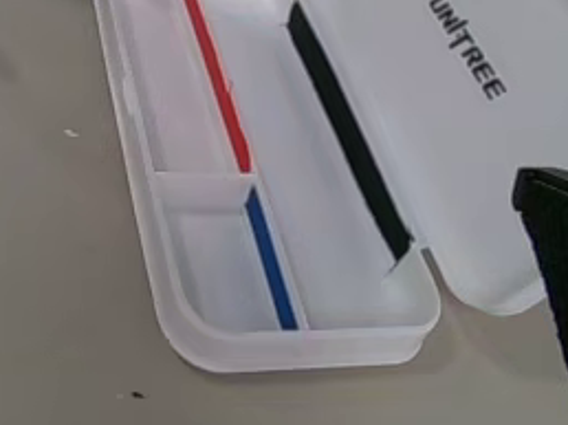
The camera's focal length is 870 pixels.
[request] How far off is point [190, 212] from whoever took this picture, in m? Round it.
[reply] approximately 0.29 m
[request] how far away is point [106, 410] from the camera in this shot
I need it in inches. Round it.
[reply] approximately 9 in
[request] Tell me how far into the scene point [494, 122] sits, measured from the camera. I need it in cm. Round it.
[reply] approximately 31 cm
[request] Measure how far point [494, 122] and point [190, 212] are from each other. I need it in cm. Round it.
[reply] approximately 11 cm
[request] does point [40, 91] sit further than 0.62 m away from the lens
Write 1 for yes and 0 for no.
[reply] 0
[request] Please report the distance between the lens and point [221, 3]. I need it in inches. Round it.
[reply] approximately 14 in
